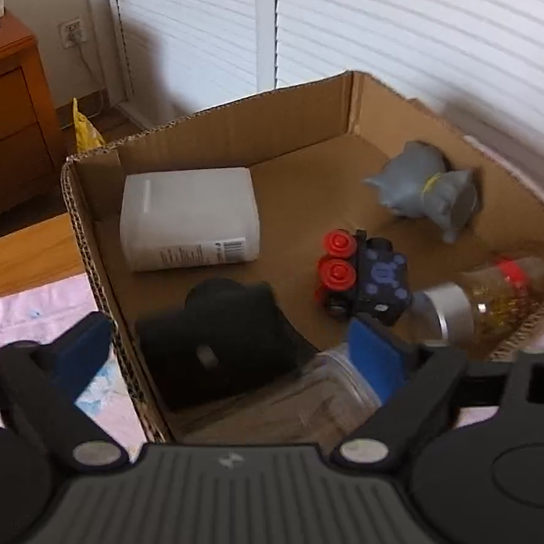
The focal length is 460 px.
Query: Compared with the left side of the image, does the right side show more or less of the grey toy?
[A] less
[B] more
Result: B
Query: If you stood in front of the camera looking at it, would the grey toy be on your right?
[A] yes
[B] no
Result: B
